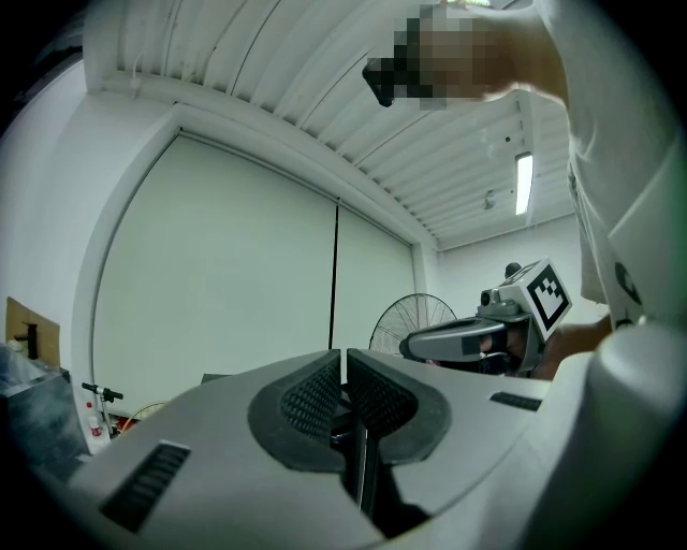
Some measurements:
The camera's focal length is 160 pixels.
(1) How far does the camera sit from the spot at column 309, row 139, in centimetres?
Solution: 122.7cm
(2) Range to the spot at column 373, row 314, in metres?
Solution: 1.751m
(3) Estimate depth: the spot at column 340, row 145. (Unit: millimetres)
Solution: 1354mm
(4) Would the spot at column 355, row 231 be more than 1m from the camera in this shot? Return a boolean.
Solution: true
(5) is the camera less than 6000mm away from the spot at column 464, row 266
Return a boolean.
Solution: true
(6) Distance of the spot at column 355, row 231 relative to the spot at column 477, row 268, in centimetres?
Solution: 254.0cm
